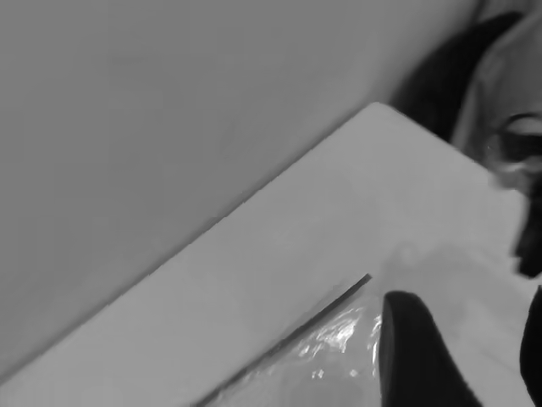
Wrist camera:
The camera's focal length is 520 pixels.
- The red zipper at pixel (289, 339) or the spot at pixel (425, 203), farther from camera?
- The spot at pixel (425, 203)
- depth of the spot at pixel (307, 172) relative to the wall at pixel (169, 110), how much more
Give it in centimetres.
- 30.4 cm
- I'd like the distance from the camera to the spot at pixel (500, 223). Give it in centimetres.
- 74.7 cm
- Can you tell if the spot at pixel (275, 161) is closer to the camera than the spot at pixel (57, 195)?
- No
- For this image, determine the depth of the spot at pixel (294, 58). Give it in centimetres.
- 58.0 cm
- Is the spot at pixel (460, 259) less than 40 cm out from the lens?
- No
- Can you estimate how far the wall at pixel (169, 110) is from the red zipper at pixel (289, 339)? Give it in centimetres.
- 31.4 cm
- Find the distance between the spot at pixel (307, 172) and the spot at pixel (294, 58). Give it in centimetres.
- 23.2 cm
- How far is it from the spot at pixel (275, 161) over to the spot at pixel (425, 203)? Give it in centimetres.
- 22.7 cm
